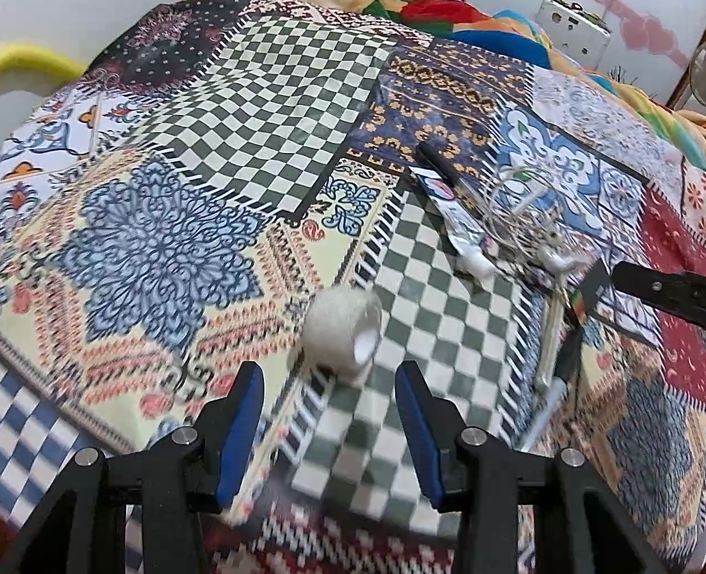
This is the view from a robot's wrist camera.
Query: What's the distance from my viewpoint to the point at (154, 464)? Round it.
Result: 6 cm.
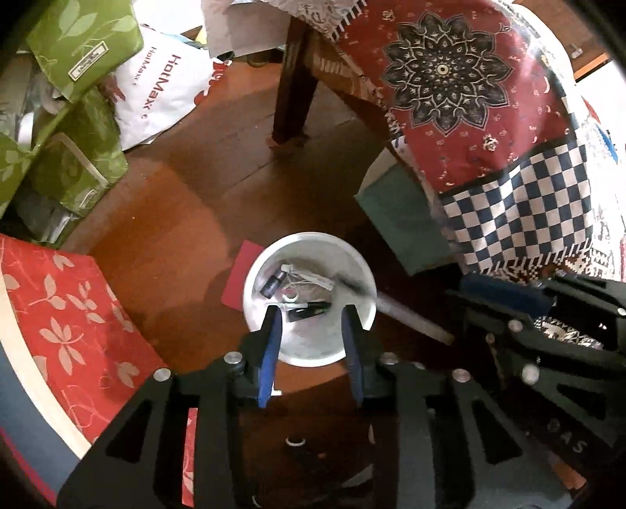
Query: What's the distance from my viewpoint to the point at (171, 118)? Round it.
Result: 46 cm.
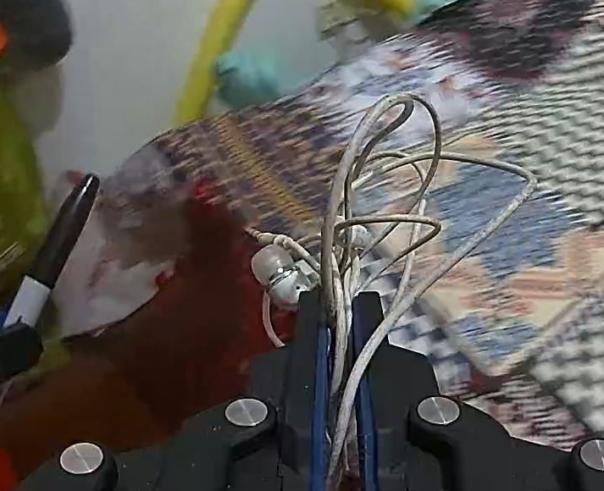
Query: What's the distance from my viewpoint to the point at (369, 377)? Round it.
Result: 9 cm.
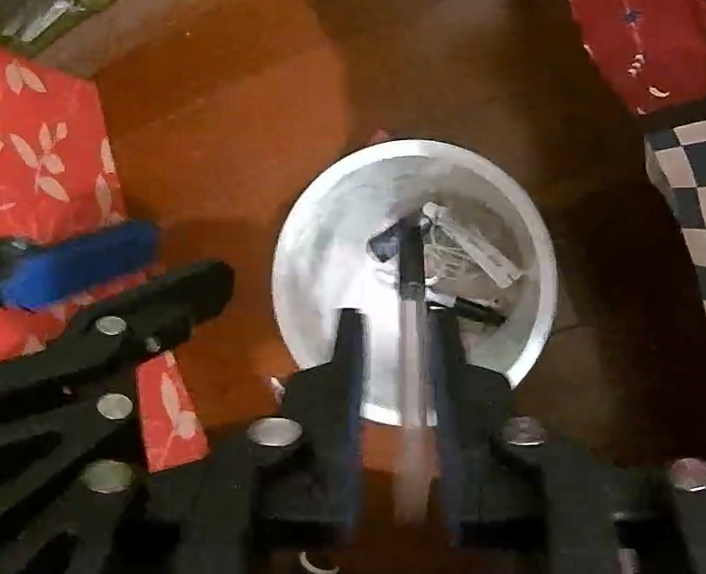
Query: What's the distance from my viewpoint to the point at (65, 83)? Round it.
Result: 56 cm.
